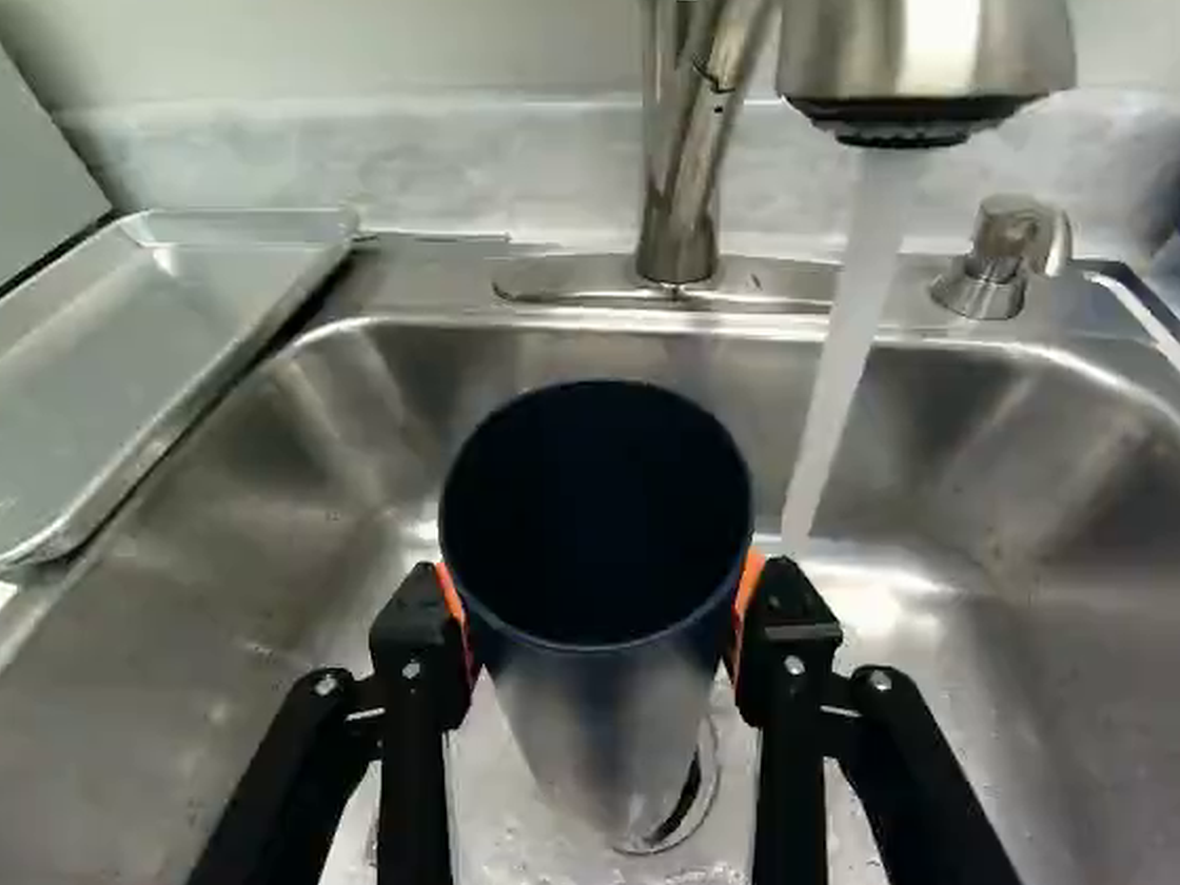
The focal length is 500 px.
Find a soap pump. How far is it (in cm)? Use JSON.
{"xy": [997, 262], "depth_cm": 29.2}
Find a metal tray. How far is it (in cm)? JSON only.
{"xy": [106, 376], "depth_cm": 33.8}
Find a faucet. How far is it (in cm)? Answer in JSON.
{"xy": [928, 17], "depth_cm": 7.9}
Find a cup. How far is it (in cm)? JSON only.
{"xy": [622, 692], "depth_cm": 10.4}
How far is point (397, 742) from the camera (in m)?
0.11
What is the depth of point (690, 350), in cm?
32.9
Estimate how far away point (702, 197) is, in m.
0.28
